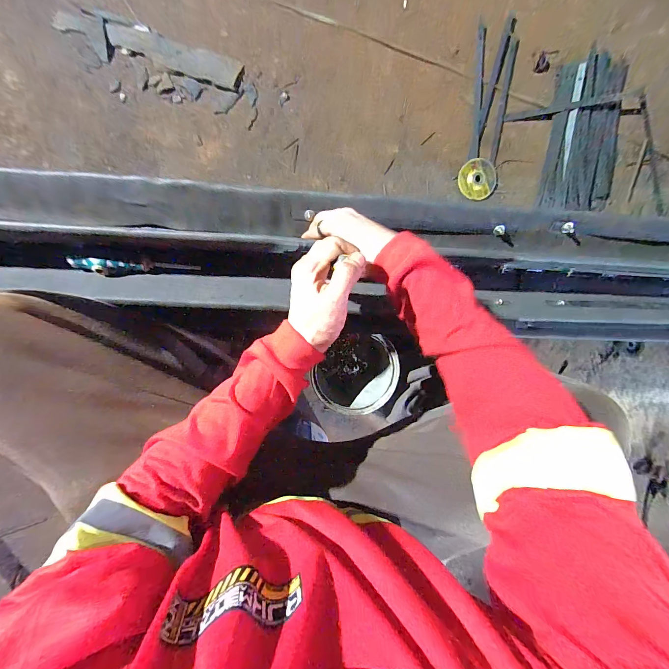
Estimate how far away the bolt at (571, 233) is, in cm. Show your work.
Endpoints: (568, 221), (576, 245)
True span ≈ 4.0 cm
Apparent span = √((576 - 568)² + (245 - 221)²) = 25 px
Focal length ≈ 300 px
Distance from the camera = focal length × true span / apparent span = 300 × 4.0 / 25 = 48.0 cm
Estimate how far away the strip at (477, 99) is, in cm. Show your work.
Endpoints: (483, 23), (473, 158)
True span ≈ 32.3 cm
Apparent span = √((483 - 473)² + (158 - 23)²) = 135 px
Distance from the camera = focal length × true span / apparent span = 300 × 32.3 / 135 = 71.8 cm
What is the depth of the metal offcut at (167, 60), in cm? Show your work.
Endpoints: (105, 29), (241, 77)
True span ≈ 31.1 cm
Apparent span = √((241 - 105)² + (77 - 29)²) = 144 px
Distance from the camera = focal length × true span / apparent span = 300 × 31.1 / 144 = 64.8 cm
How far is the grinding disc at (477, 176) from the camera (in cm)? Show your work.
Endpoints: (477, 157), (477, 201)
True span ≈ 10.7 cm
Apparent span = 201 - 157 = 44 px
Distance from the camera = focal length × true span / apparent span = 300 × 10.7 / 44 = 73.0 cm
